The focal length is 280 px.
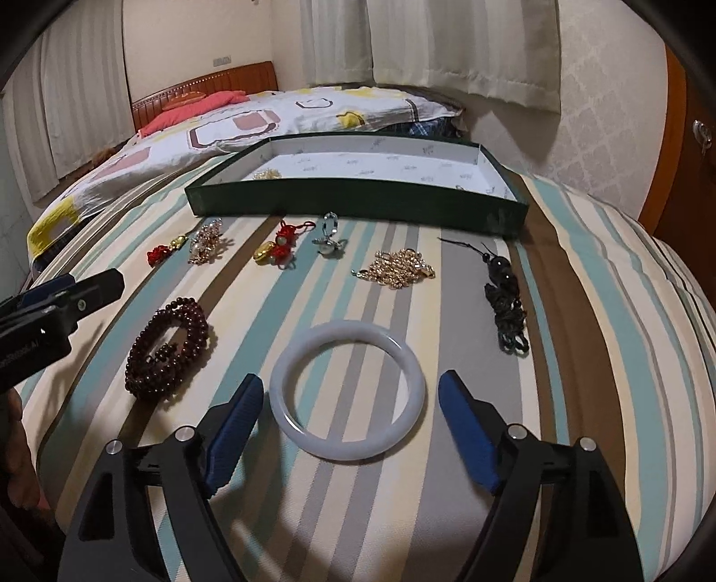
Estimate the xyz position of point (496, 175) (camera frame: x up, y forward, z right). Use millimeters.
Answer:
(152, 257, 171)

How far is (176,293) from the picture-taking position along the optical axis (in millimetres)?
176

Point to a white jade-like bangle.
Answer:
(347, 396)

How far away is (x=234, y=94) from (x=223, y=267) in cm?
226.6

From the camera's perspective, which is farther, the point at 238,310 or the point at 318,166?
the point at 318,166

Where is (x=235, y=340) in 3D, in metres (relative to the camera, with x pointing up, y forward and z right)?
(-0.019, 0.146, -0.064)

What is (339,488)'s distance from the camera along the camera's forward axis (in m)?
0.09

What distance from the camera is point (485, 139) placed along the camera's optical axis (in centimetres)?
77.4

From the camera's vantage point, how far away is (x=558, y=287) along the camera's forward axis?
0.16 meters

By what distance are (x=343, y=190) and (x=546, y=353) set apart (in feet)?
0.62

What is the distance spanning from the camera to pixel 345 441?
0.340 ft

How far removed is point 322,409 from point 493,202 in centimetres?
19.3

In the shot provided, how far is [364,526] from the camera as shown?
0.08 m

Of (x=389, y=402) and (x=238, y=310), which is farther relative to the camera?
(x=238, y=310)

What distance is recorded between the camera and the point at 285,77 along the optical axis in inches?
71.64

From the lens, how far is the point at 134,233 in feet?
0.86

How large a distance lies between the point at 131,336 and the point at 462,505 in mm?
220
